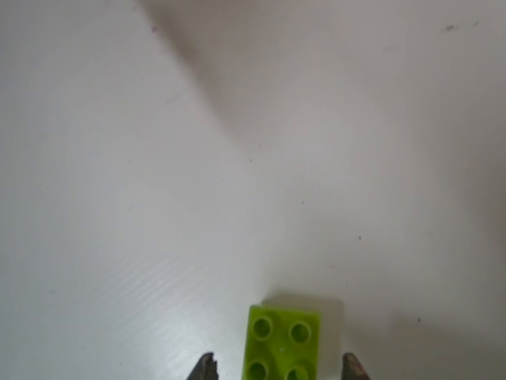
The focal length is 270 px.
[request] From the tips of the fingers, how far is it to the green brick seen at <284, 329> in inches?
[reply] 0.9 inches
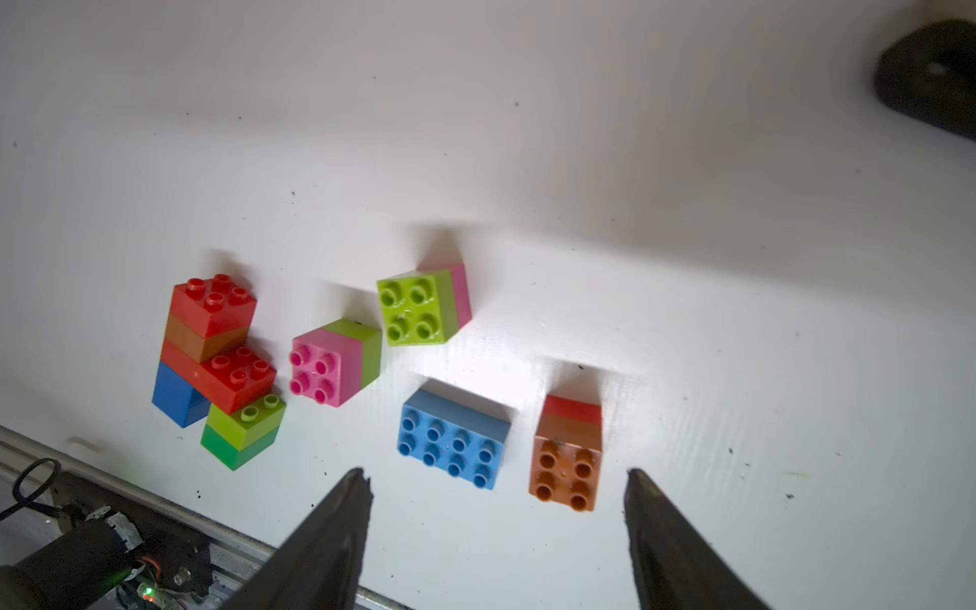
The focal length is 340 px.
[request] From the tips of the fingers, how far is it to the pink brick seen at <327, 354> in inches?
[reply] 5.1 inches
